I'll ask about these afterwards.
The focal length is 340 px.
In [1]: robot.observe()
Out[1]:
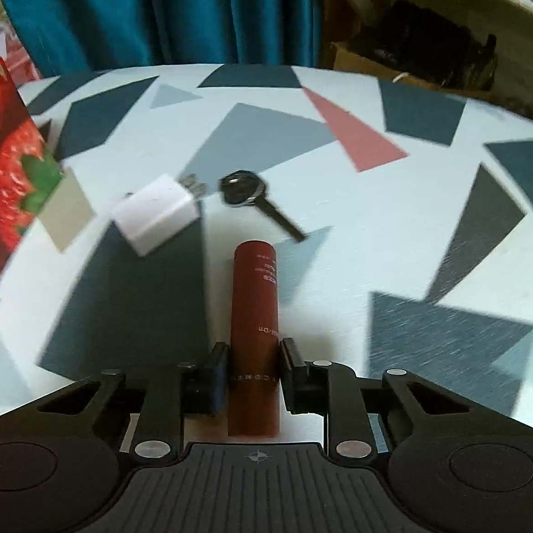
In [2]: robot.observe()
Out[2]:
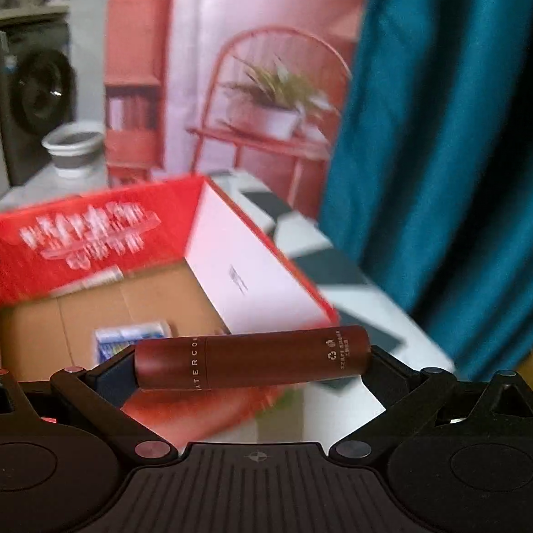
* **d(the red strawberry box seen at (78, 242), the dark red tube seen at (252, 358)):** 29.1 cm
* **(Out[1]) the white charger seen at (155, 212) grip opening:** 5.0 cm
